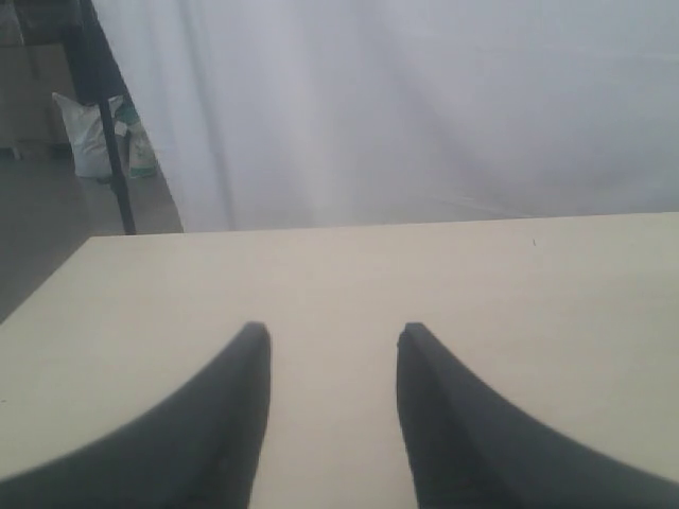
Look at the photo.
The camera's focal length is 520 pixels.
The distance from the camera to pixel <32, 318> is 52.3 cm.
When the white curtain at pixel <424, 106> and pixel <222, 432> are compared by camera distance, the farther is the white curtain at pixel <424, 106>.
From the viewpoint of this photo, pixel <671, 274> is 56.1 cm away.
Pixel <474, 68> is at a depth of 67.1 cm.
Pixel <158, 320> appears at a camera distance of 51.2 cm.
From the lens, pixel <215, 351> is about 46.5 cm away.
Between pixel <222, 432> and the white curtain at pixel <424, 106>, the distance is 65.6 cm.
The camera's distance to pixel <173, 386> comes out to 42.5 cm.
